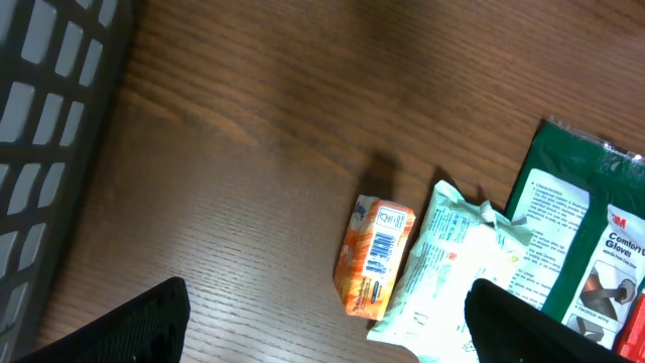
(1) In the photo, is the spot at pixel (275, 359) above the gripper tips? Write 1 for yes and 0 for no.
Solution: 0
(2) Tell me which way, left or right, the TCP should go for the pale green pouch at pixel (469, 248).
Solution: Right
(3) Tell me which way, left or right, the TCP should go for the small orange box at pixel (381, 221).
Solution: Right
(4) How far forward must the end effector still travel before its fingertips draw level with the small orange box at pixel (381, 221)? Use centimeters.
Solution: Approx. 10.1 cm
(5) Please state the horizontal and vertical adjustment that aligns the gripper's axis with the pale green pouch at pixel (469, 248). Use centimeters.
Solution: Right by 10.4 cm / down by 7.4 cm
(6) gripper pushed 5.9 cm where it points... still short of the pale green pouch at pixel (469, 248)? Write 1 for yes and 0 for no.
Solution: 1
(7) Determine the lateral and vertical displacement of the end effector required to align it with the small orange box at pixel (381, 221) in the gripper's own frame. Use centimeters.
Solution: Right by 3.5 cm / down by 3.9 cm
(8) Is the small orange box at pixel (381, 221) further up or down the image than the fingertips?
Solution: Up
